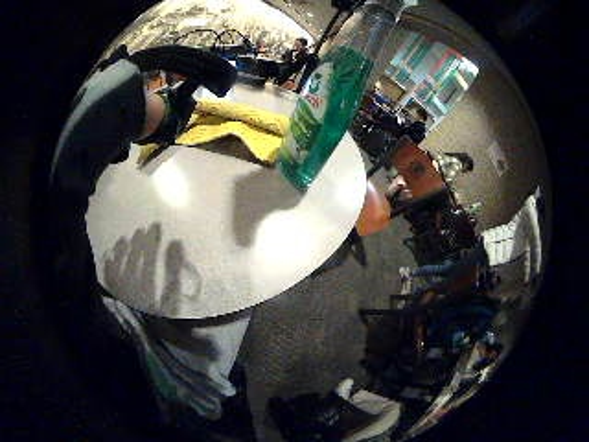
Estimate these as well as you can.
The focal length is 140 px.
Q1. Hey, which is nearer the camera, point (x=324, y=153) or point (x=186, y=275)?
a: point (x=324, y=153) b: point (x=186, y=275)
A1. b

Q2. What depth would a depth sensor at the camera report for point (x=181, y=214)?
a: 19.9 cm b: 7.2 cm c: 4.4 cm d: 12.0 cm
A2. d

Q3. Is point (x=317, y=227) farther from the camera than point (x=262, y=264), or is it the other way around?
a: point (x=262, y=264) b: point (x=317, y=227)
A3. b

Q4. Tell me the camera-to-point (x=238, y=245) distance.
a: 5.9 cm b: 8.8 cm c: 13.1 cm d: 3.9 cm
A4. c

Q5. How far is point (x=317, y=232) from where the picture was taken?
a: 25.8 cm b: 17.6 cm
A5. b

